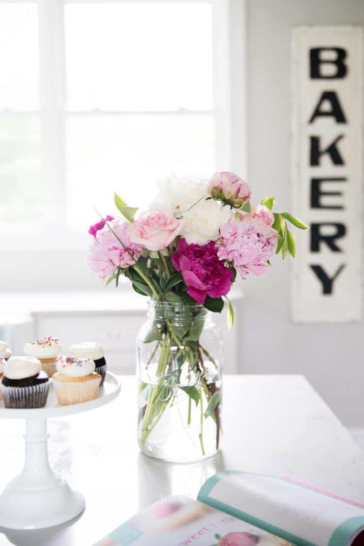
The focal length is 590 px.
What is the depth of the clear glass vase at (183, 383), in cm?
101.0
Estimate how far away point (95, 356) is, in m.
1.006
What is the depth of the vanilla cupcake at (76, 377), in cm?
89.6
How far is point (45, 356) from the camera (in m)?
1.008
